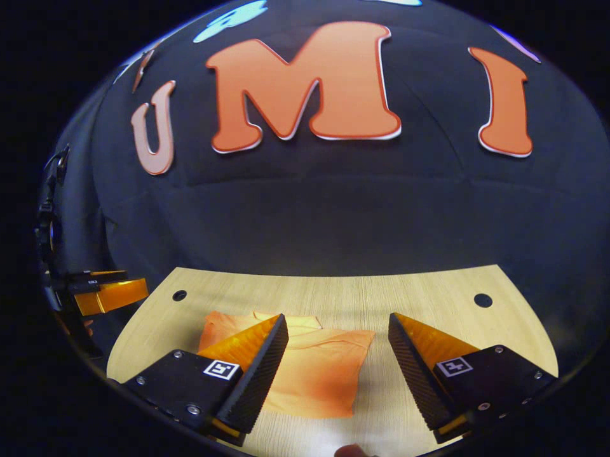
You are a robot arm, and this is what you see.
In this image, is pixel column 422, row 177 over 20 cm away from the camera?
Yes.
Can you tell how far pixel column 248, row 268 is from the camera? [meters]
Depth: 0.571 m.
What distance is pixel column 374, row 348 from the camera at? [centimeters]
29.3 cm or so.
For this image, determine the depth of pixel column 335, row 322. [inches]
Looks like 14.8 in.
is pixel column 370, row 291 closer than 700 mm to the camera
Yes.
